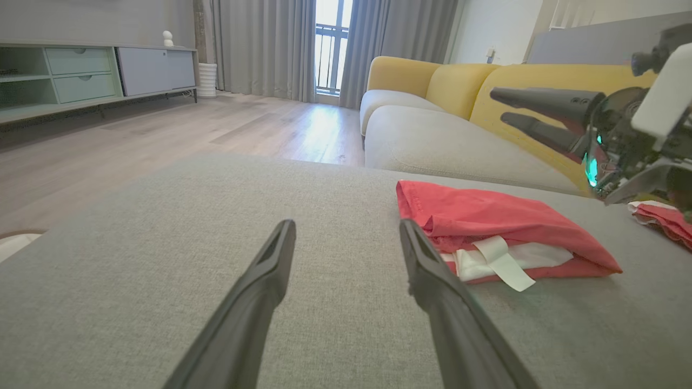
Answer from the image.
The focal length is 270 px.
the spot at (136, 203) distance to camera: 0.31 meters
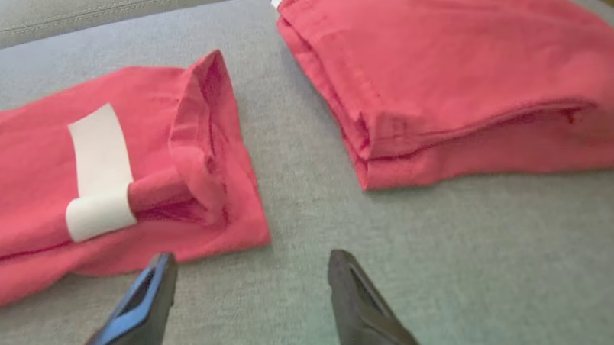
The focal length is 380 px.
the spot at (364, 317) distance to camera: 0.08 meters
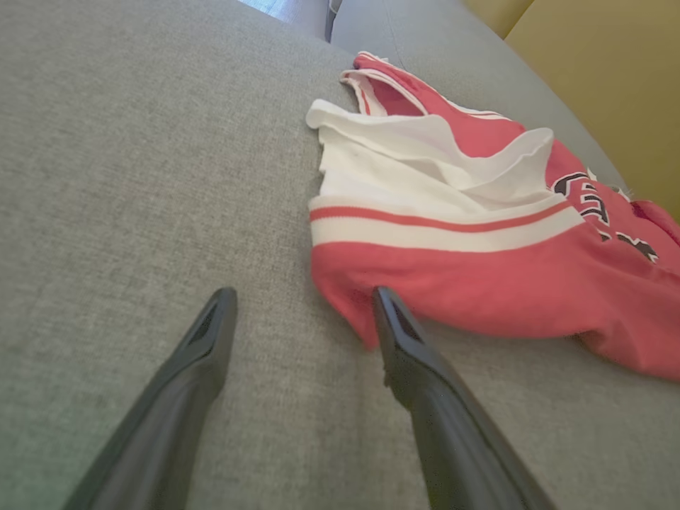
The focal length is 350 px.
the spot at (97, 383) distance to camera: 0.07 meters
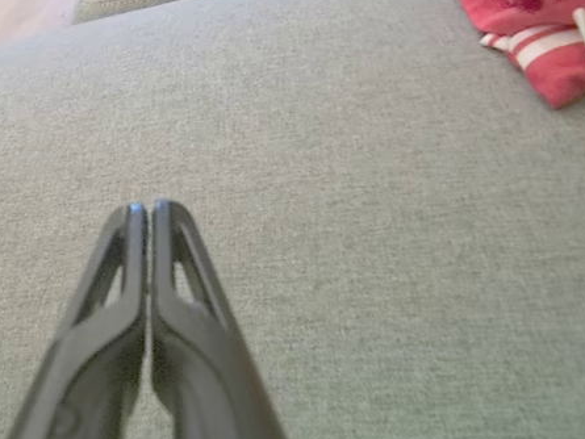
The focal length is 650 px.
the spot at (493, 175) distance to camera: 0.23 meters
